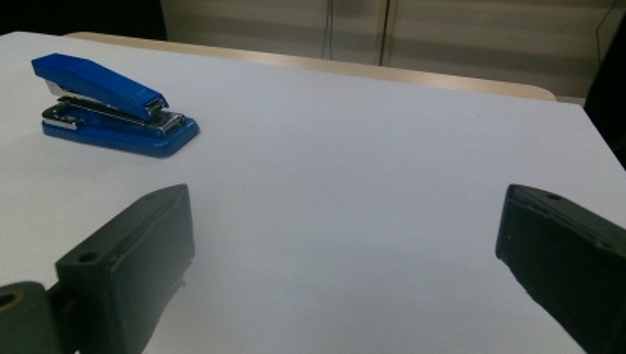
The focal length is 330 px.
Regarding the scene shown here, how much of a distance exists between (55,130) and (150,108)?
0.092 m

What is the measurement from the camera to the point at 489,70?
134.3 cm

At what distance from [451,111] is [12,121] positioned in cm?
40.8

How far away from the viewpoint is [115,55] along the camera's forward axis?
1.448ft

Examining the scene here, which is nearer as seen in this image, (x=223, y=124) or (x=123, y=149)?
(x=123, y=149)

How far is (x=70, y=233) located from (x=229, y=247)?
0.321 ft

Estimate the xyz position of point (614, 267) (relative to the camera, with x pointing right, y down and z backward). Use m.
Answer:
(0.056, 0.017, -0.061)

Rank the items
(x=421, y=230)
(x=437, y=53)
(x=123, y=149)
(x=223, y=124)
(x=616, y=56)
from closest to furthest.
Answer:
(x=421, y=230), (x=123, y=149), (x=223, y=124), (x=616, y=56), (x=437, y=53)

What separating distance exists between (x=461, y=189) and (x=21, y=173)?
31.7cm

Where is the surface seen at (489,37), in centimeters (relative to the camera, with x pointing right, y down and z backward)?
(69.3, -55.0, -127.7)

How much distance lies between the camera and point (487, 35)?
4.180ft

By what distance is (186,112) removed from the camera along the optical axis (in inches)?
12.36

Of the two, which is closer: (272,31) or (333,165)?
(333,165)

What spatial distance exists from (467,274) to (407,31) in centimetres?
138.2

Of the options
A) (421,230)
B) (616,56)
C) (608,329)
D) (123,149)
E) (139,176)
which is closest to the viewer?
(608,329)

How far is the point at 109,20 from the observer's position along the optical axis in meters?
1.044

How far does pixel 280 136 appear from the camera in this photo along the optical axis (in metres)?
0.278

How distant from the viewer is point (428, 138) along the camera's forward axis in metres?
0.274

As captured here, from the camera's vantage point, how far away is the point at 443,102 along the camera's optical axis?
1.068 feet

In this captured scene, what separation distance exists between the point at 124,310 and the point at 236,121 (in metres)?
0.252

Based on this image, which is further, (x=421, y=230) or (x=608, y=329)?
(x=421, y=230)

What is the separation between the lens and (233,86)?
358 millimetres

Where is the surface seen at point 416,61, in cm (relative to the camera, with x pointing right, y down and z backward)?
(44.7, -49.9, -140.6)
